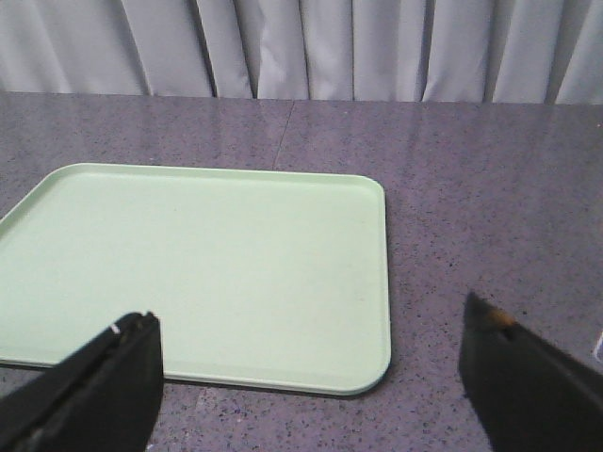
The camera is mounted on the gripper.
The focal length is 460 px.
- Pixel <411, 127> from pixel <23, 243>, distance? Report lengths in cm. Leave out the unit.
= 48
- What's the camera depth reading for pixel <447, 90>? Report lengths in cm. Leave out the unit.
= 70
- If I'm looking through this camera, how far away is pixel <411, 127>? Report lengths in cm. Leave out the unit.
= 64
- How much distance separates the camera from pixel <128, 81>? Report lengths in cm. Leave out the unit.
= 75
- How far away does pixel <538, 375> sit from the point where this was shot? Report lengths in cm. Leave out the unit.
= 8
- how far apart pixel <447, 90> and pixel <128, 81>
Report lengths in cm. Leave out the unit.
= 50
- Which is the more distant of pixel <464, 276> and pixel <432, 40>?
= pixel <432, 40>
